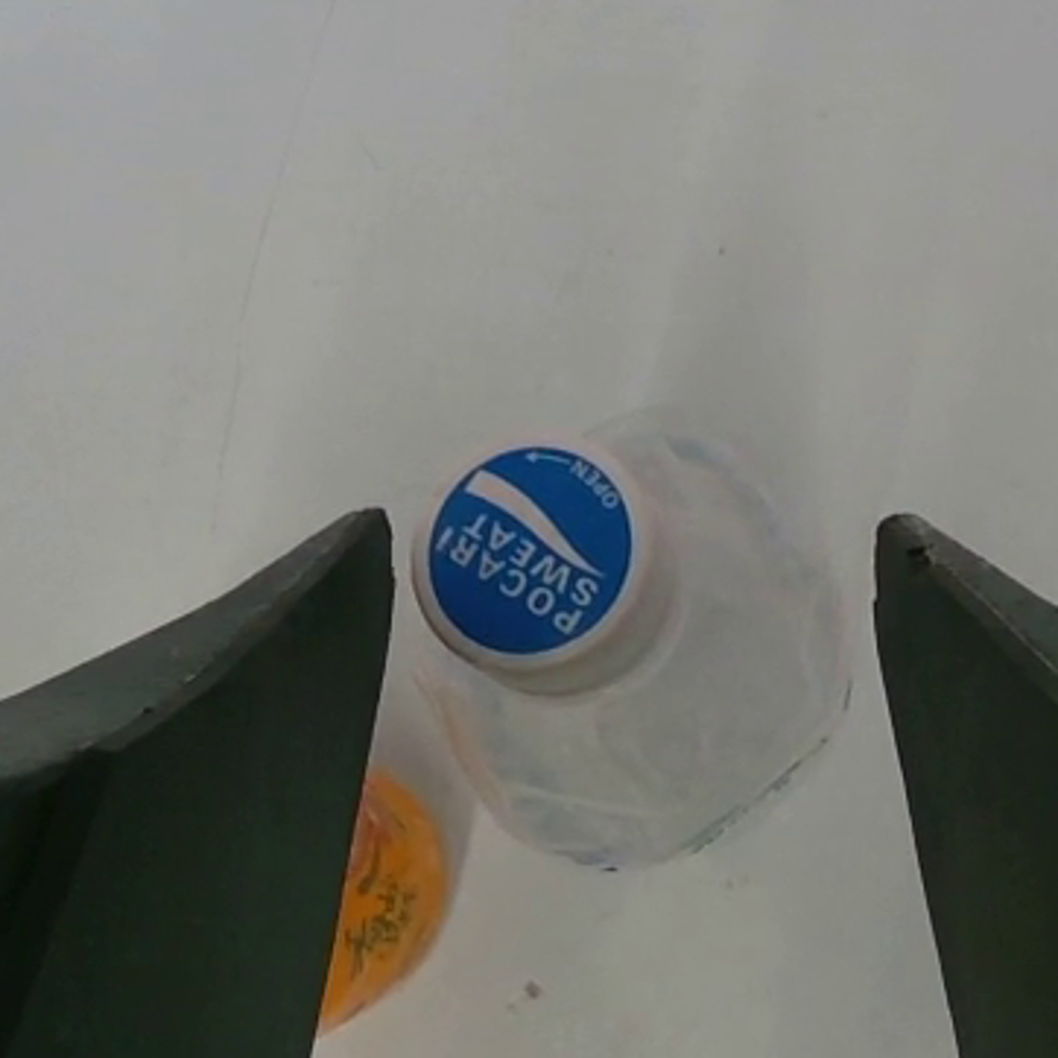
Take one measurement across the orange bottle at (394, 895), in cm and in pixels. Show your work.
True size ≈ 5.0 cm
Edges: (374, 1002), (413, 795)
Size in pixels = √((413 - 374)² + (1002 - 795)²) = 211 px
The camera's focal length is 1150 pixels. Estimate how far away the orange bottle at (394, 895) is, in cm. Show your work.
Distance from the camera = focal length × true size / size in pixels = 1150 × 5.0 / 211 = 27.3 cm
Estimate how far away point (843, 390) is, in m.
0.338
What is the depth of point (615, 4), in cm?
39.7
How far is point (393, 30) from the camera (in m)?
0.406
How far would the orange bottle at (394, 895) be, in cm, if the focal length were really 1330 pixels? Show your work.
Distance from the camera = focal length × true size / size in pixels = 1330 × 5.0 / 211 = 31.5 cm
